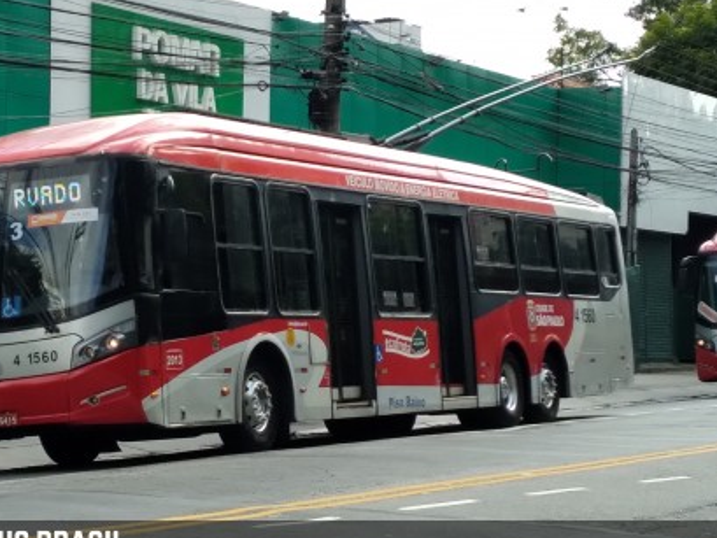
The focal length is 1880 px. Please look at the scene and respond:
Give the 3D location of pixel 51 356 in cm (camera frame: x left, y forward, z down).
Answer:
(273, 1688, 78)

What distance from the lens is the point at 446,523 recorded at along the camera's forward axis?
12.1 meters

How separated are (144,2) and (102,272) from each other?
16.5 meters

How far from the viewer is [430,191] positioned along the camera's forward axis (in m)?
22.9

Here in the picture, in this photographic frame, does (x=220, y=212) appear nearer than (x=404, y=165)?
Yes

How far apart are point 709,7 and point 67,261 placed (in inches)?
1912

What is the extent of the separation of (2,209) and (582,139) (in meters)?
32.7

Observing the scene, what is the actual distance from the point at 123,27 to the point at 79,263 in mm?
15775

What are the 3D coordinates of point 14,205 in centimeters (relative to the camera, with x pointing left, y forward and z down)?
(315, 1738, -58)

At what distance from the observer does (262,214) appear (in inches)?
755

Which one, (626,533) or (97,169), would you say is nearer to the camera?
(626,533)

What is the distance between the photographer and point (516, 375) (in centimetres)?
2483

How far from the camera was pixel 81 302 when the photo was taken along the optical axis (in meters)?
16.9

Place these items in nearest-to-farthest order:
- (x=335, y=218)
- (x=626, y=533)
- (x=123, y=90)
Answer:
(x=626, y=533) < (x=335, y=218) < (x=123, y=90)

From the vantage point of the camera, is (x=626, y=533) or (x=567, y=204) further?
(x=567, y=204)

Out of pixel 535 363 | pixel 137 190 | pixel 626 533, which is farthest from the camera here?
pixel 535 363

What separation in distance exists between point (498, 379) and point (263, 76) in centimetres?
1302

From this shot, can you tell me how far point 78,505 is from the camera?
13.0m

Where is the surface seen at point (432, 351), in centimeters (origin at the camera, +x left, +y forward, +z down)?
(-88, 2236, 98)

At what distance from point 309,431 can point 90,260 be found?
8.09m

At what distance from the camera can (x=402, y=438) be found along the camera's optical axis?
21.6 metres

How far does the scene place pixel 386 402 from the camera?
21241 mm

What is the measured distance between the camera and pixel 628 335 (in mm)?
28275
